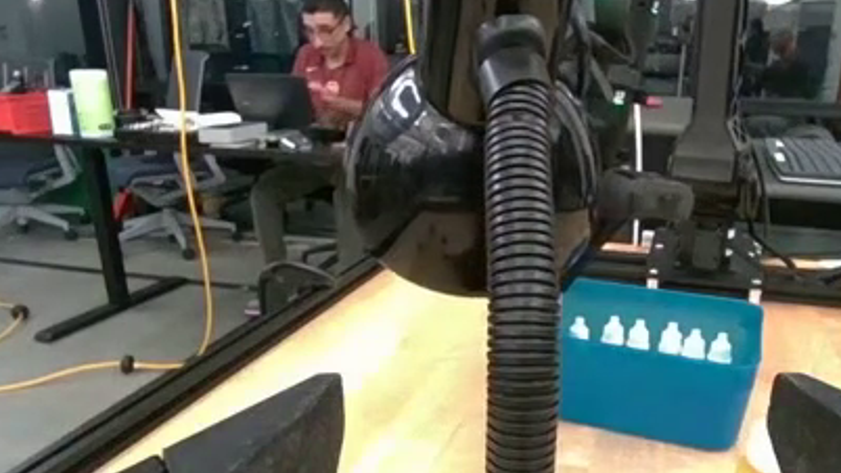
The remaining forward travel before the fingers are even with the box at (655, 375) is 30 cm.
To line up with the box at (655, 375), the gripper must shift right.
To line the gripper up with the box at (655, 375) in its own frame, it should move 9 cm right and 15 cm down.
